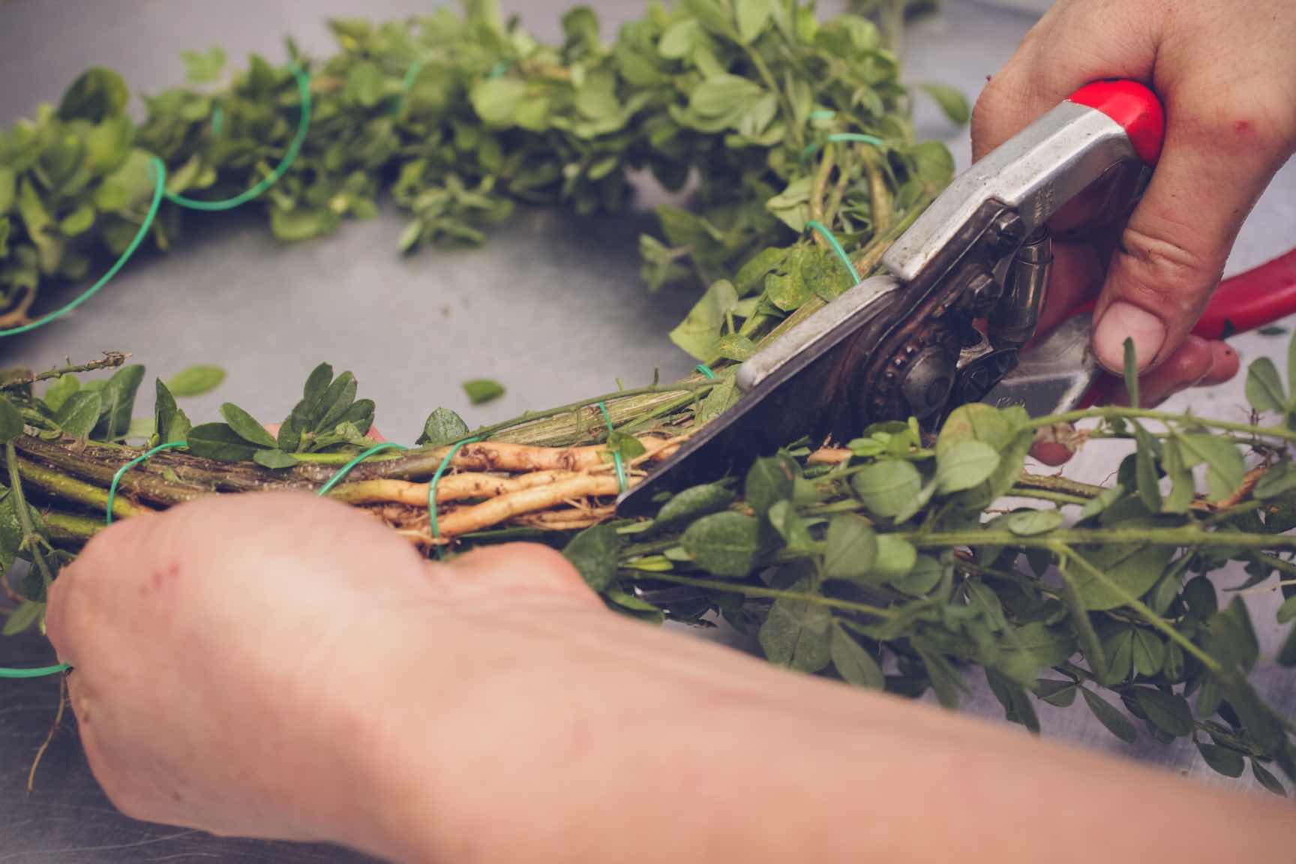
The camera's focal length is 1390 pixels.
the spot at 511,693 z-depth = 23.0 cm
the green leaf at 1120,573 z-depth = 28.6 cm
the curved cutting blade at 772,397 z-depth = 29.8 cm
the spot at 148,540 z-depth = 26.7 cm
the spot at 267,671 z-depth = 24.6 cm
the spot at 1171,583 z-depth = 28.6 cm
